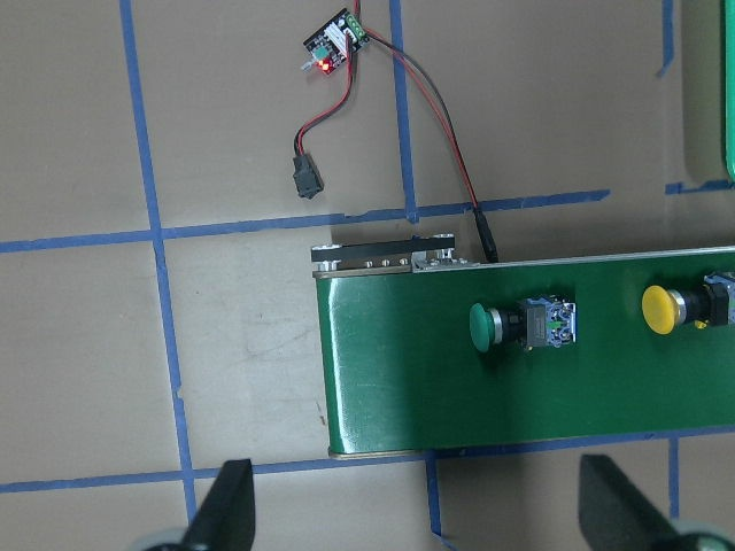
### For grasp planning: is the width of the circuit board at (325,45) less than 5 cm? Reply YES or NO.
YES

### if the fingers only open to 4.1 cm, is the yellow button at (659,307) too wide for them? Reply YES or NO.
NO

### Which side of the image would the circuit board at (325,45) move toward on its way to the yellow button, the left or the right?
right

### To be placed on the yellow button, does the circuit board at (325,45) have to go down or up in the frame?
down

